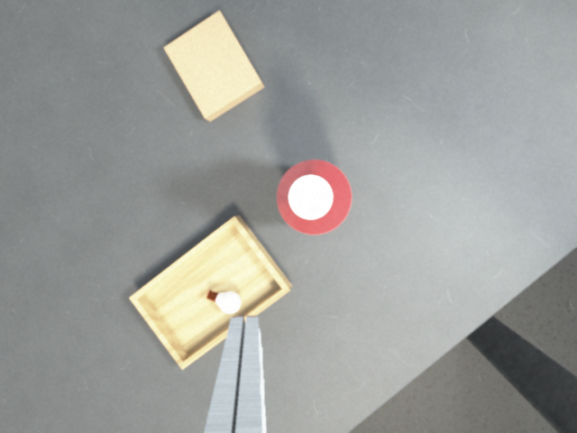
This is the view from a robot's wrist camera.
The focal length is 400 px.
How far from the camera would you say the bottle at (314, 197) is?
28 cm
Where along the depth axis is the box at (214, 67), counting from the camera?
44 cm
The bottle at (314, 197) and the tray at (201, 273): distance?
25 cm
Distance of the bulb at (225, 300) from the lens?
45 cm
What depth does the camera see the tray at (201, 273) at?
48 cm
Give the depth of pixel (549, 343) relative to the camera.
106 cm
What depth would a depth sensor at the camera report for pixel (231, 226)?
46 cm
